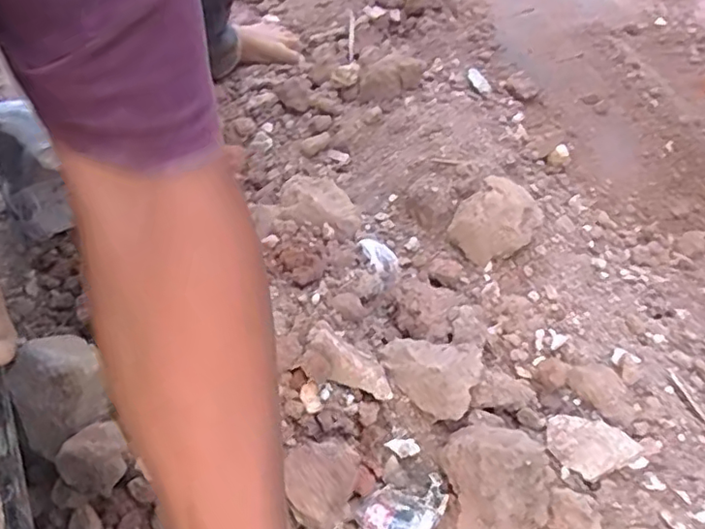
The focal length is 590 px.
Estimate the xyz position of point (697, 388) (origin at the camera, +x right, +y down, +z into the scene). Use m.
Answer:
(0.397, 0.142, 0.676)

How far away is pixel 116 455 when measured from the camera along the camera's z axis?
0.516 m

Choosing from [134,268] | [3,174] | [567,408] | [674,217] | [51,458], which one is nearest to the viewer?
[134,268]

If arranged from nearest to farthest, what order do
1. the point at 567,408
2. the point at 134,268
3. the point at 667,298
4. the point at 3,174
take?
the point at 134,268 → the point at 567,408 → the point at 3,174 → the point at 667,298

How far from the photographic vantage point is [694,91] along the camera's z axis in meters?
1.229

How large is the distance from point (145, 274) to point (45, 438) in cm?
37.4

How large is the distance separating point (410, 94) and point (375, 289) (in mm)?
394

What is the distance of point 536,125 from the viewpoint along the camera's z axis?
1.093 metres

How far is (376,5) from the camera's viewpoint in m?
1.137

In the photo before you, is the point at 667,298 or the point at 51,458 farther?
the point at 667,298

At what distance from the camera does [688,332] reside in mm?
758

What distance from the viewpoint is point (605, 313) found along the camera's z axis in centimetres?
71.8

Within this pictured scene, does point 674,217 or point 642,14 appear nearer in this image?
point 674,217

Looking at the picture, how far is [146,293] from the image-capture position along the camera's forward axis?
0.266 m

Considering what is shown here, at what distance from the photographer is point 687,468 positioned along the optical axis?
0.567 meters

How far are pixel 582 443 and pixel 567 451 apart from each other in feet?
0.062

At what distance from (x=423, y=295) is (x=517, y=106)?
572 millimetres

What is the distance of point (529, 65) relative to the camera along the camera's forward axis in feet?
3.912

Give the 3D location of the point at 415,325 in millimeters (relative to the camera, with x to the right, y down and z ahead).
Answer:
(71, 67, 655)

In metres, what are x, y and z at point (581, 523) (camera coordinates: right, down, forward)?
(0.208, 0.236, 0.535)

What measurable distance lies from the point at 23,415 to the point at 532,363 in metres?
0.514

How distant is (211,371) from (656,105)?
1211 millimetres

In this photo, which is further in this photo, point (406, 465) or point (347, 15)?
point (347, 15)
